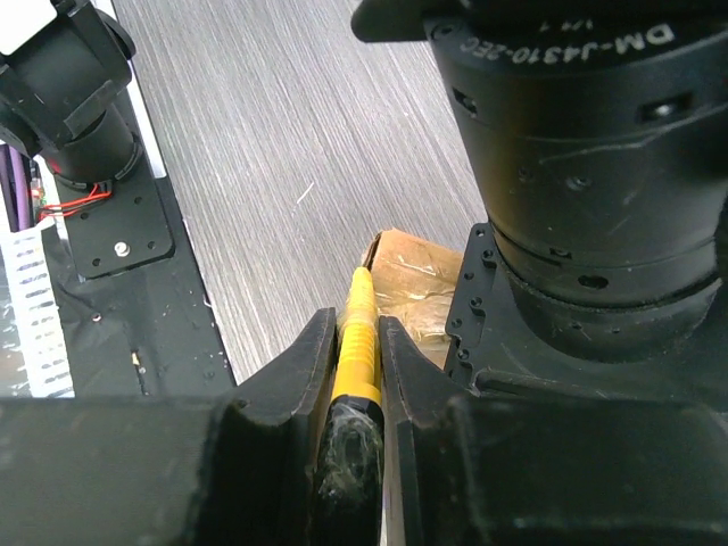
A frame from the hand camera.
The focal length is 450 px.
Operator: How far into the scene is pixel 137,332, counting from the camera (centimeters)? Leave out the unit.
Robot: 32.2
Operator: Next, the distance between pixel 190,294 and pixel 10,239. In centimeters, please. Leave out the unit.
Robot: 14.1
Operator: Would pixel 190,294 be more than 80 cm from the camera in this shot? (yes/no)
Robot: no
